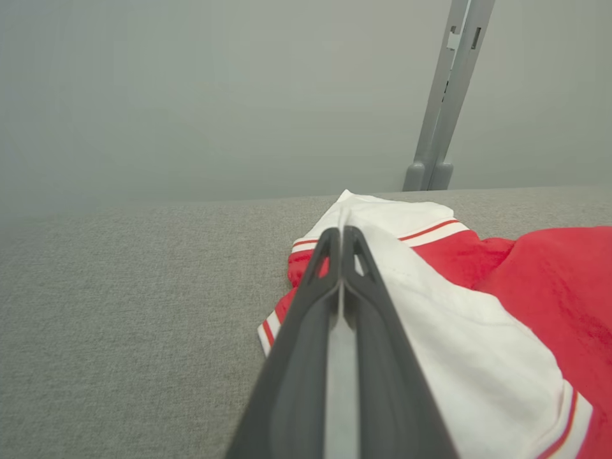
Q1. Depth estimate for pixel (231, 43), please. In centimeters, please.
A1. approximately 48.1 cm

Q2. Depth estimate for pixel (198, 42), please. In centimeters, please.
A2. approximately 47.5 cm

Q3. Depth estimate for pixel (94, 109), please. In centimeters, please.
A3. approximately 52.4 cm

Q4. Depth estimate for pixel (116, 339), please. In centimeters, please.
A4. approximately 20.6 cm

